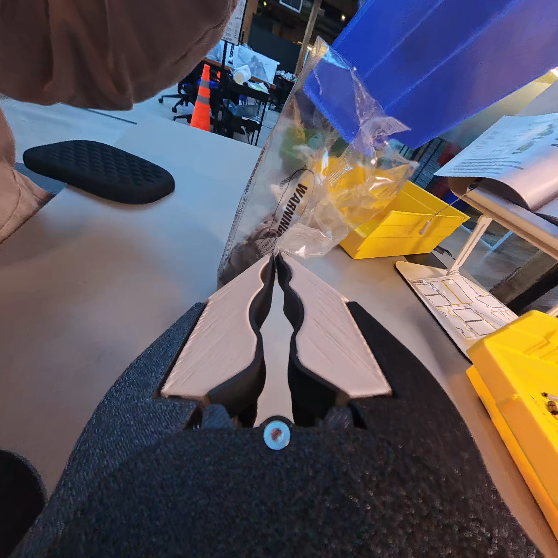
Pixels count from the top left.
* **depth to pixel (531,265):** 195.3cm
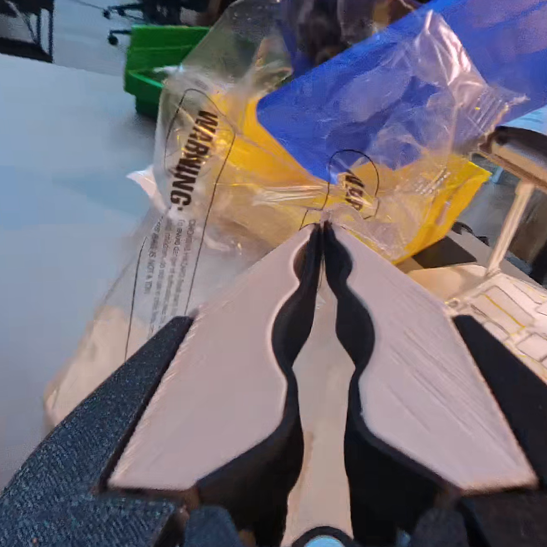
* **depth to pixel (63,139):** 49.9cm
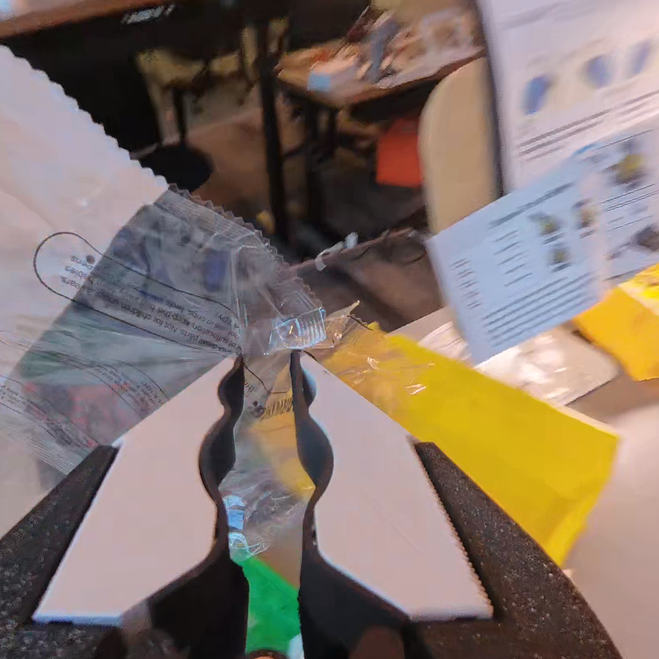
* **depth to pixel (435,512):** 7.8cm
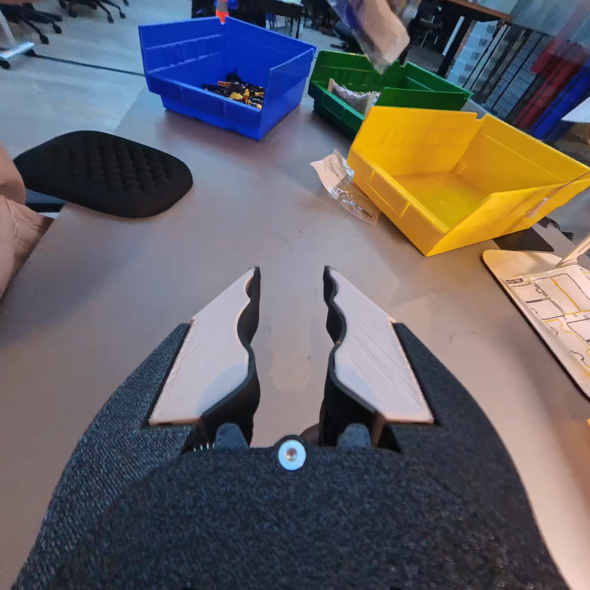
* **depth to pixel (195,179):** 34.1cm
